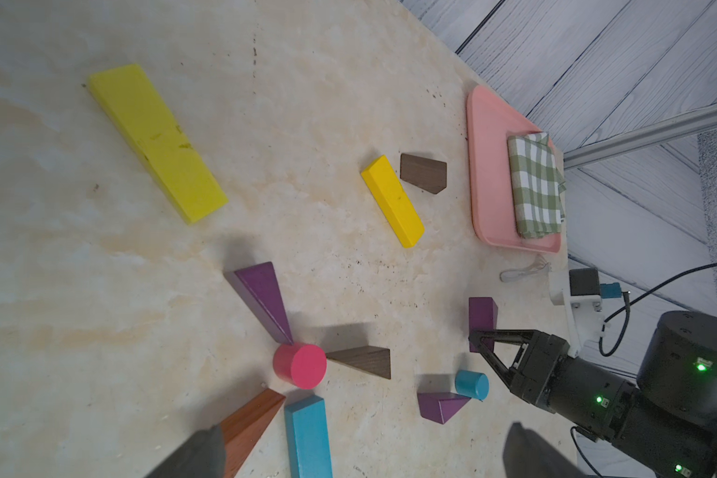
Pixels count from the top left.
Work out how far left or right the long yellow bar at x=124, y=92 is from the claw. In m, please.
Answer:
0.14 metres to the left
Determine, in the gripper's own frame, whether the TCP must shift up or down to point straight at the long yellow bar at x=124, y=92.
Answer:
up
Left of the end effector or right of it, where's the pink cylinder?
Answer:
left
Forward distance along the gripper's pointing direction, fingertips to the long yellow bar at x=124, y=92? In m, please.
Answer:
0.14 metres
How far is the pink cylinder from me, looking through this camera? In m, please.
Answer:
0.22 metres
